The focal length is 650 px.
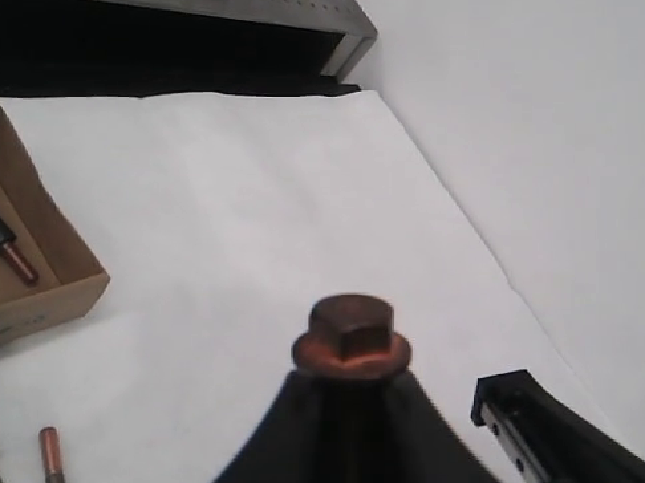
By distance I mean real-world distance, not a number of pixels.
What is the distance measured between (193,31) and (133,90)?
95mm

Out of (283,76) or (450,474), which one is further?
(283,76)

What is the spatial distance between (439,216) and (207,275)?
1.124 ft

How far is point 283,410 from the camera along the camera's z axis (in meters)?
0.098

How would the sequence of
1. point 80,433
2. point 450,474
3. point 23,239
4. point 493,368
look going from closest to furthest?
point 450,474 < point 80,433 < point 23,239 < point 493,368

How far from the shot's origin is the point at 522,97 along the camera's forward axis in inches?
28.22

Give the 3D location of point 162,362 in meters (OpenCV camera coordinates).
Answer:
(-0.108, 0.082, 0.449)

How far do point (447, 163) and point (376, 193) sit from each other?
0.130 metres

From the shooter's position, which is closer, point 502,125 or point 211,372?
point 211,372

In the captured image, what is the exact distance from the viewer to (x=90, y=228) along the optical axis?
18.75 inches

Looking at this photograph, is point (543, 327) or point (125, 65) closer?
point (125, 65)

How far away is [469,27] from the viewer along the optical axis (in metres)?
0.743

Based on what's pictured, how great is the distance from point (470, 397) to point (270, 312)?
220 mm

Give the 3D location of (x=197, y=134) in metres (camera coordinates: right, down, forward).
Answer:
(-0.114, -0.097, 0.599)

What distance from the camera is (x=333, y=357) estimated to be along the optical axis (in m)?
0.102

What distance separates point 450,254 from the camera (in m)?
0.734

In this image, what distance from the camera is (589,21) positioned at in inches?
25.76

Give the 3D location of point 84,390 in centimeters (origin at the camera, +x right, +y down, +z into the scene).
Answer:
(-14.5, 9.1, 40.7)

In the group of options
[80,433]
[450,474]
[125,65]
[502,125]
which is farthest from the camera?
[502,125]

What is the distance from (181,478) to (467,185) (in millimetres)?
504

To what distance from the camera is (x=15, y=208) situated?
0.442m

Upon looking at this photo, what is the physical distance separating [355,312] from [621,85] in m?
0.638

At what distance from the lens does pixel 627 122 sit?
25.52 inches
